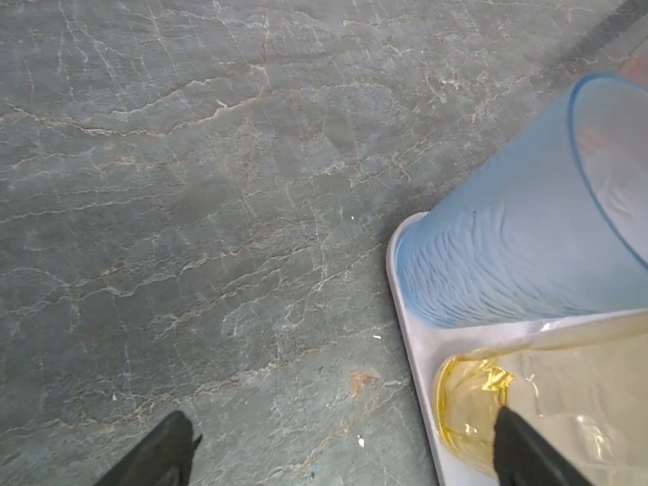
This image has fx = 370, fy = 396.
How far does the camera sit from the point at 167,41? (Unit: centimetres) around 23.2 centimetres
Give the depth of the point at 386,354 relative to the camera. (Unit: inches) around 8.9 inches
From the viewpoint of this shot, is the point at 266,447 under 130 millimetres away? no
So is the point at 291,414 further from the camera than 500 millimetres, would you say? no
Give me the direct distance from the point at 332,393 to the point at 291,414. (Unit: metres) around 0.025 metres
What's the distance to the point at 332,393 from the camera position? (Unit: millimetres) around 211 millimetres
